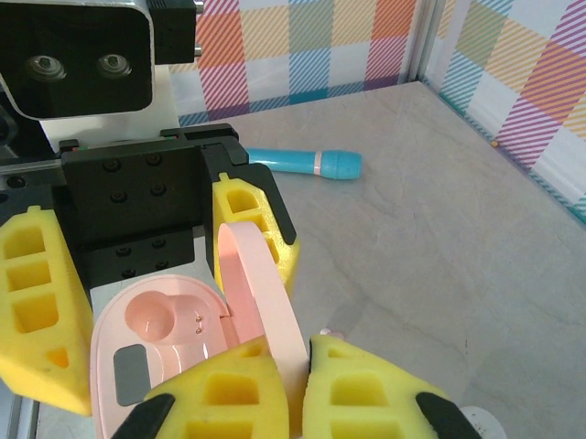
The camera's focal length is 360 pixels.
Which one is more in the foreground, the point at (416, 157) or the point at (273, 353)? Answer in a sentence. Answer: Of the point at (416, 157) and the point at (273, 353), nearest the camera position is the point at (273, 353).
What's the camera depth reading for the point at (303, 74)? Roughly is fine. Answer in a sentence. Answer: The image puts the point at (303, 74) at a depth of 73 cm.
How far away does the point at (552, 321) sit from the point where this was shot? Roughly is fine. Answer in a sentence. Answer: Relative to the camera, the point at (552, 321) sits at a depth of 41 cm.
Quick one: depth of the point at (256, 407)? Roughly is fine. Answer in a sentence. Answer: The distance between the lens and the point at (256, 407) is 6 cm.
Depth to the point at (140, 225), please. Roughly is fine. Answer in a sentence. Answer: From the lens, the point at (140, 225) is about 16 cm away.
